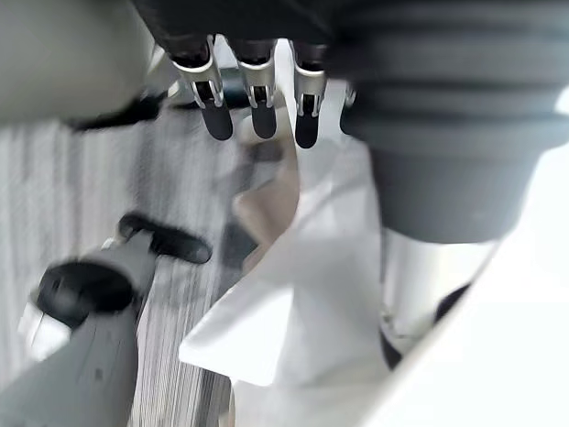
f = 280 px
Tell me how far into the scene the spot at <516, 192> sits, measured from the camera.
Answer:
Roughly 6.4 cm
How much distance separates the camera from the spot at <459, 168>?
Answer:
Roughly 6.1 cm
Say the depth of the spot at <166, 211>.
Answer:
Roughly 69.5 cm
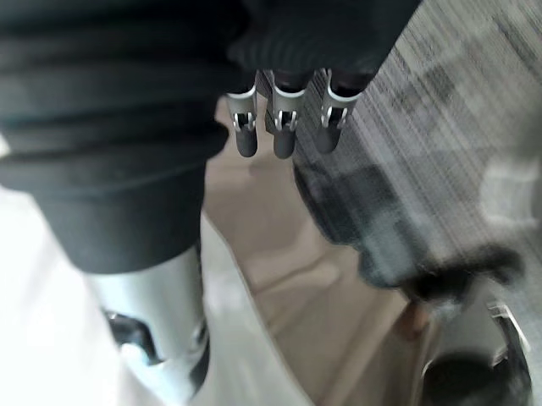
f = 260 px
Tell me how far into the scene the spot at <492, 97> sits, measured from the camera.
Answer:
Roughly 52.8 cm
How much distance separates the camera from the spot at <120, 227>?
Answer:
Roughly 6.1 cm
Say the depth of the spot at <511, 15>.
Answer:
Roughly 51.2 cm
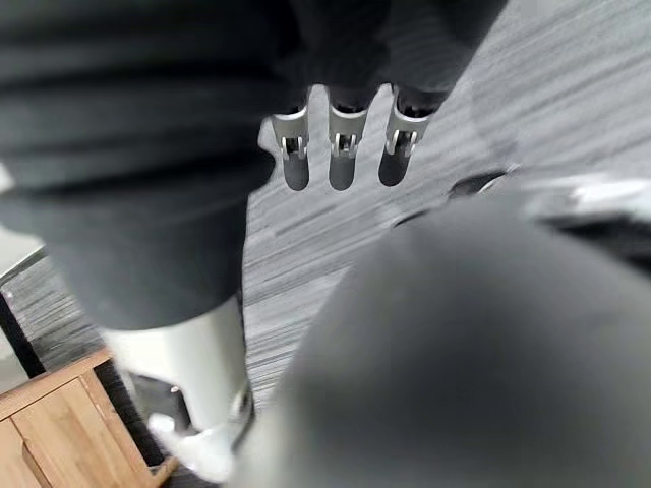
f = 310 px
Tell me how far into the scene the spot at <308, 402> sits, measured from the camera.
Answer:
Roughly 10.5 cm
How much distance separates the camera from the spot at <283, 312>?
Answer:
Roughly 83.7 cm
Say the depth of the spot at <589, 431>.
Answer:
Roughly 8.3 cm
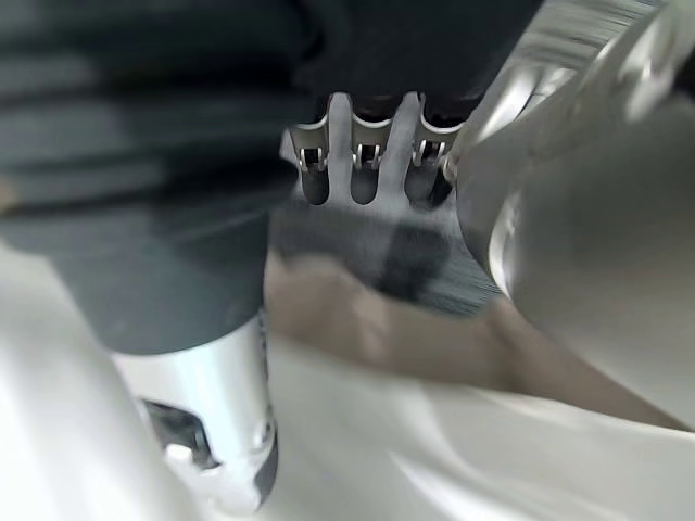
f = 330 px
Tell me how far into the scene the spot at <395, 89> sits, measured from the camera.
Answer:
Roughly 7.8 cm
How much distance separates the camera from the spot at <220, 414>?
Answer:
Roughly 7.5 cm
Say the depth of the spot at <247, 213>.
Answer:
Roughly 6.0 cm
